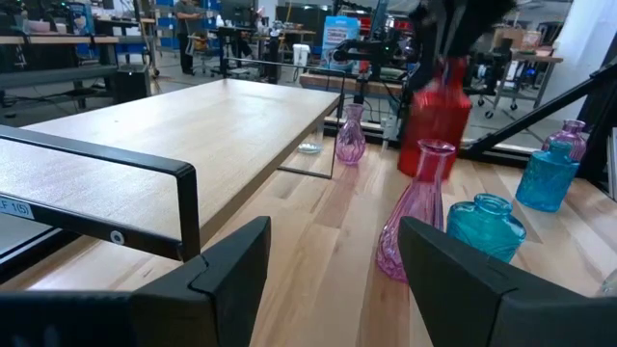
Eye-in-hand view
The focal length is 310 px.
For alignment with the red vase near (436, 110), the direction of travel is right.
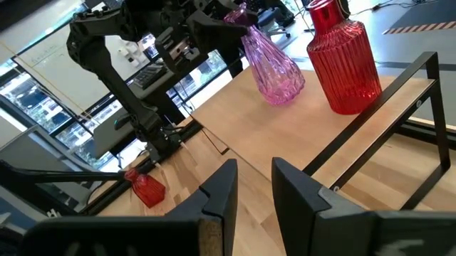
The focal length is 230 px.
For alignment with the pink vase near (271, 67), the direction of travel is right.
